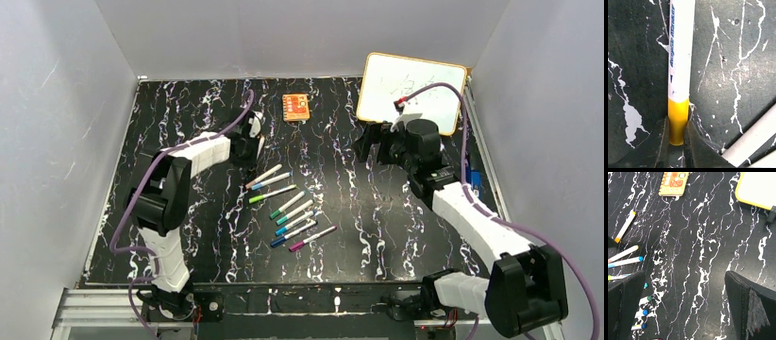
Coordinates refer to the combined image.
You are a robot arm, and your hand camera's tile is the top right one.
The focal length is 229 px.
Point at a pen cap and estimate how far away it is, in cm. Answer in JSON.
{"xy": [677, 116], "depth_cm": 13.8}
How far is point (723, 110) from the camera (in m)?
0.15
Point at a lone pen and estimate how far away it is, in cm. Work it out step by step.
Location: (682, 29)
Edge pixels: (669, 49), (692, 50)
Apparent size = √((692 − 669)² + (50 − 49)²) = 23 px
True size ≈ 1.3 cm
Distance from the camera = focal length × true size ÷ apparent size = 229 × 1.3 ÷ 23 = 12.9 cm
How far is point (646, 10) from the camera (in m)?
0.12
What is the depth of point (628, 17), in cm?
12.6
